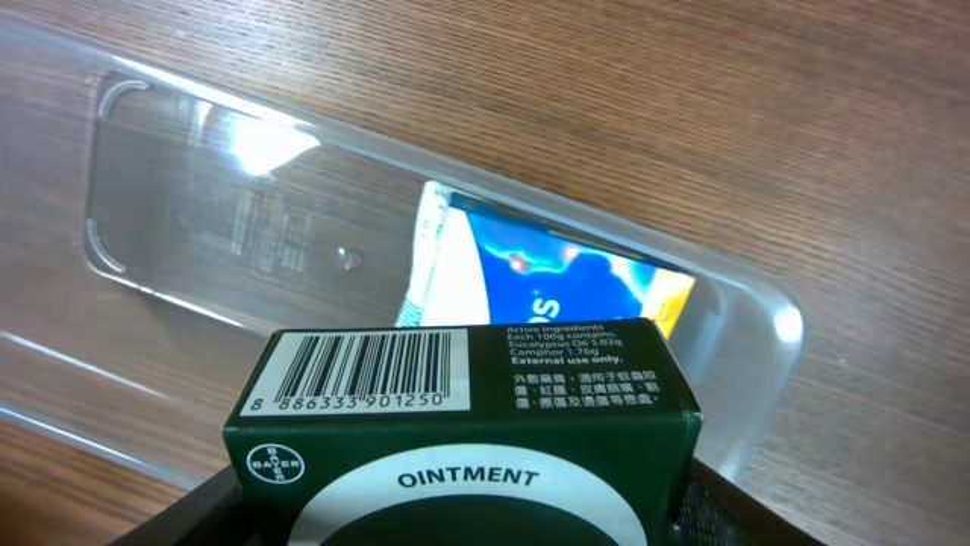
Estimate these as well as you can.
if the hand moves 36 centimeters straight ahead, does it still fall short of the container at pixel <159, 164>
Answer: no
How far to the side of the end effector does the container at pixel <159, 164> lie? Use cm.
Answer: left 16.3
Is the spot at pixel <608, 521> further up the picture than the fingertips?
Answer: no
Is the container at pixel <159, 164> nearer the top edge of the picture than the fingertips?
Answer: yes
